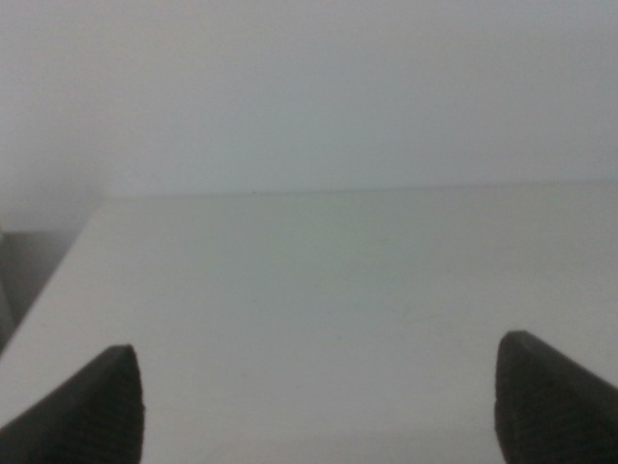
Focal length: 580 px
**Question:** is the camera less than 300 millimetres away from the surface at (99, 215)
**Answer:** No.

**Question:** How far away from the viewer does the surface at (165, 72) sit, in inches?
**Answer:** Estimated at 23.5 inches.

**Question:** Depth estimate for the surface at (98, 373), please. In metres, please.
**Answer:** It's about 0.102 metres away.

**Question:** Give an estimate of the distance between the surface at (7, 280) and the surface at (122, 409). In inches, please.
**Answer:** Close to 26.8 inches.

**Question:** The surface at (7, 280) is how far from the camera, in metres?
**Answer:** 0.701 metres or so.

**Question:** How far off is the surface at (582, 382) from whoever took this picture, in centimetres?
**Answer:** 9.4 centimetres or so.

